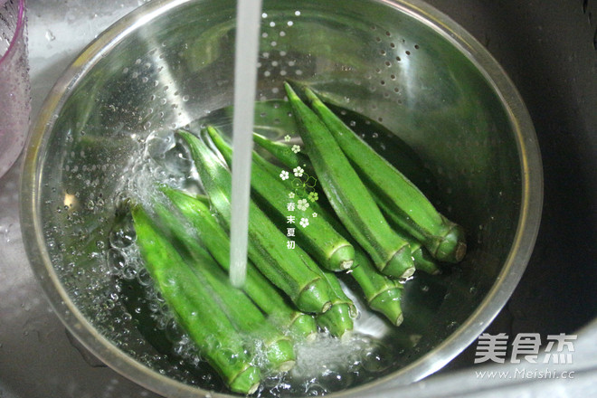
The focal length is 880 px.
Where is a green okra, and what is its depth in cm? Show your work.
Pixel: (351, 194)
Edges: (286, 83), (403, 277)
Size in the image = √((403 - 286)² + (277 - 83)²) = 227 px
Physical size ≈ 11.2 cm
Distance from the camera = focal length × physical size / size in the image = 880 × 11.2 / 227 = 43.4 cm
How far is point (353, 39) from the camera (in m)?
0.46
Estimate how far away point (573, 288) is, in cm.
43.7
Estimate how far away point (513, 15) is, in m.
0.48
